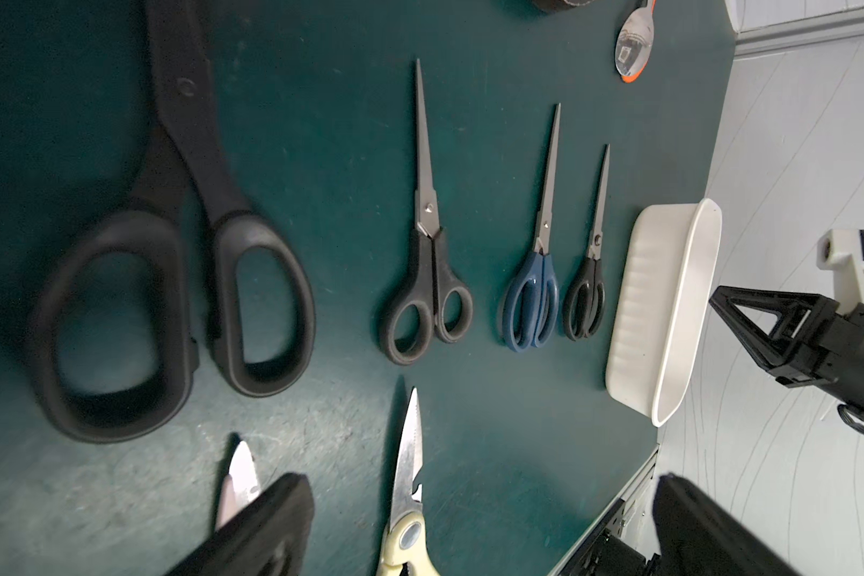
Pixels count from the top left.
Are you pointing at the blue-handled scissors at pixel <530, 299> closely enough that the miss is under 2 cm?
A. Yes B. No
B

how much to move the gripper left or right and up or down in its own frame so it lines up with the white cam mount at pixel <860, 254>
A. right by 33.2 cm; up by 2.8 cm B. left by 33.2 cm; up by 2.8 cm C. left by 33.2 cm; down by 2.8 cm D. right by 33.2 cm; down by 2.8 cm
D

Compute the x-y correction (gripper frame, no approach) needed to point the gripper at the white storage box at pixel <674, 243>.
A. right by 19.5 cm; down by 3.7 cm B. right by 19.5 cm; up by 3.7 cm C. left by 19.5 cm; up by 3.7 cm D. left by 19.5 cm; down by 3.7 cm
A

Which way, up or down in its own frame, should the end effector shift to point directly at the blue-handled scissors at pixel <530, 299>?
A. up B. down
B

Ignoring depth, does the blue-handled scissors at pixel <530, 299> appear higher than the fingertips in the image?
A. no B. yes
B

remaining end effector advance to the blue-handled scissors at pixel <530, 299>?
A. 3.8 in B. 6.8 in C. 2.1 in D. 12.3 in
B

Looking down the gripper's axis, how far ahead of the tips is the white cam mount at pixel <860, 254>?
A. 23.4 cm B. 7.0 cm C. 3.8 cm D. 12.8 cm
A

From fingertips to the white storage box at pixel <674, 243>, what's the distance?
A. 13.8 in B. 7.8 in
A

